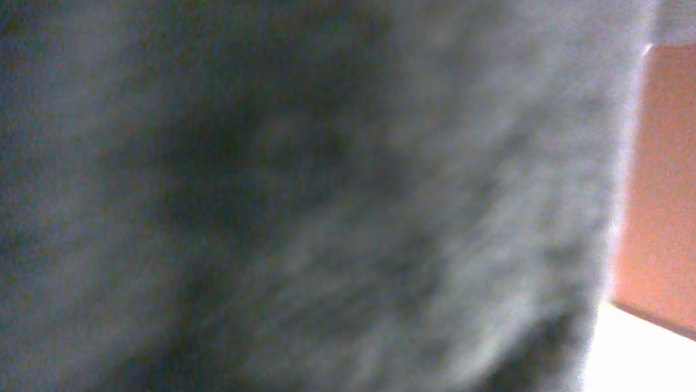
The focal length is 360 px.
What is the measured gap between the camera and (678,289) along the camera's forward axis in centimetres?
56.9

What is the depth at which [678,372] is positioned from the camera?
61.8 centimetres

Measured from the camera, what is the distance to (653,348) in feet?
2.112

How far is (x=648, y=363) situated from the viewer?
0.643 m
